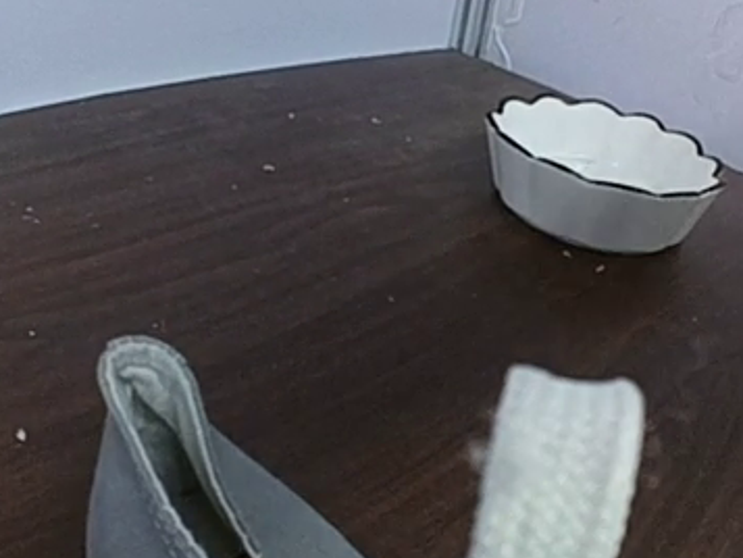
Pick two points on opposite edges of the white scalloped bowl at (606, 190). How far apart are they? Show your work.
Real size ≈ 12.3 cm
Edge pixels: (490, 144), (705, 209)
Size in the image = sqrt((705 - 490)^2 + (209 - 144)^2) = 225 px
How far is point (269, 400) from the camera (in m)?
0.231
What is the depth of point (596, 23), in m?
0.674
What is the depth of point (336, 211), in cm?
35.7
